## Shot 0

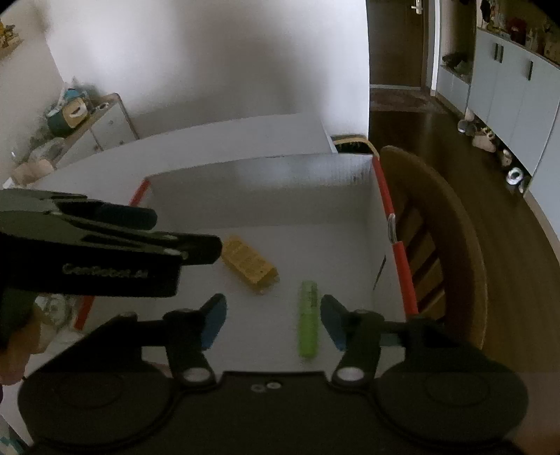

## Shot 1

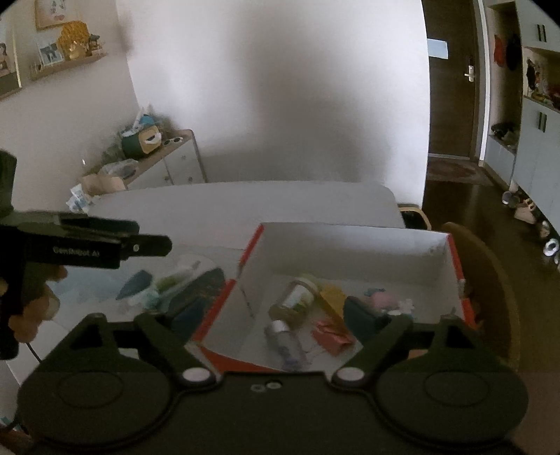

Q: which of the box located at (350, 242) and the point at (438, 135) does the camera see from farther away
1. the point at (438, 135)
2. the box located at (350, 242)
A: 1. the point at (438, 135)
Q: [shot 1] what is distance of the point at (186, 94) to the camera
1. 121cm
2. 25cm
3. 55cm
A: 1. 121cm
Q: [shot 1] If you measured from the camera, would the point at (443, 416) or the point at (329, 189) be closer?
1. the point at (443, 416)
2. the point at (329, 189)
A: 1. the point at (443, 416)
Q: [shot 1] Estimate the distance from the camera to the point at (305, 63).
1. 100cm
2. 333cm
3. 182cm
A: 1. 100cm
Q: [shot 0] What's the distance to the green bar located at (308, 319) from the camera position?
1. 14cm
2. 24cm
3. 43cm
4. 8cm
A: 2. 24cm
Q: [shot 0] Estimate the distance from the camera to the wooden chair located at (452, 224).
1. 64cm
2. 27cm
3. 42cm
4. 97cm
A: 2. 27cm
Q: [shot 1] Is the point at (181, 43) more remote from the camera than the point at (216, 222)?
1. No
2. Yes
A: 2. Yes
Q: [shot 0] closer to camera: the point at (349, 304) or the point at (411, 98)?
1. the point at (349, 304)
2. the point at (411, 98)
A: 1. the point at (349, 304)
